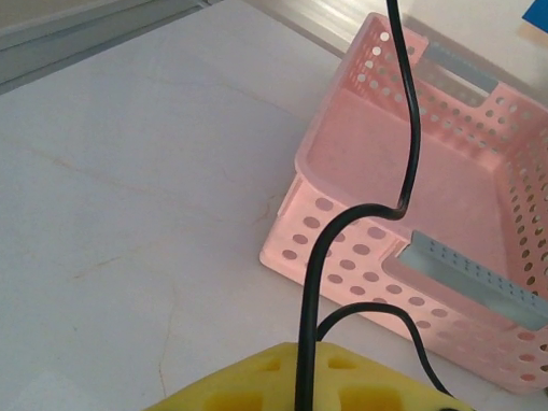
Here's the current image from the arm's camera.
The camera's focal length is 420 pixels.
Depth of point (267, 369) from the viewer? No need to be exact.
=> Estimated at 0.08 m.
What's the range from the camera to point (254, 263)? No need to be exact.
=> It's roughly 0.26 m from the lens.
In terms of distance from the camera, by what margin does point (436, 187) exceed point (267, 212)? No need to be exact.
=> Approximately 0.09 m.
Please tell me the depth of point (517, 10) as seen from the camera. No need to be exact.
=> That's 0.44 m.
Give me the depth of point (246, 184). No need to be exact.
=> The depth is 0.30 m.
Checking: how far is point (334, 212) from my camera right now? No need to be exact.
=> 0.21 m or so.
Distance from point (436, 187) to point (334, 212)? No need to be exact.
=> About 0.22 m apart.
